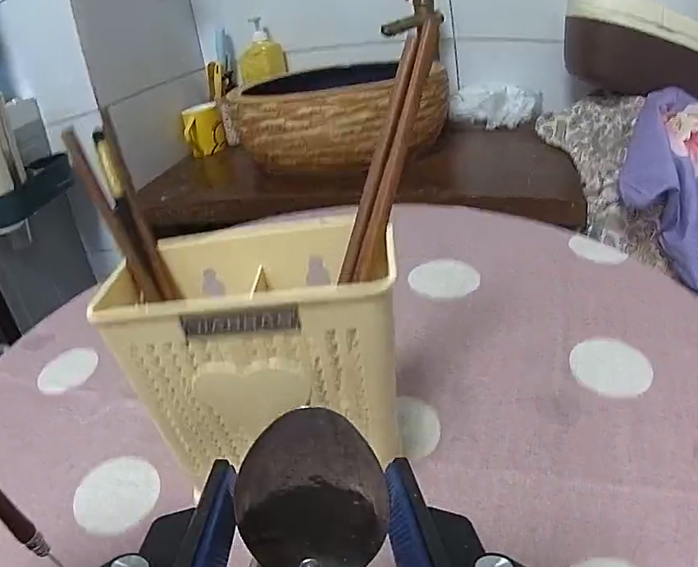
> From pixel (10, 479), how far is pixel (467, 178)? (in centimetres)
roughly 67.5 centimetres
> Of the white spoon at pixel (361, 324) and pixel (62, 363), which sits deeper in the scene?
I can't answer that: there isn't a white spoon in the photo.
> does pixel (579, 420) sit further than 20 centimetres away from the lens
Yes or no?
yes
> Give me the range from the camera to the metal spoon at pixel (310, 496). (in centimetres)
roughly 9.9 centimetres
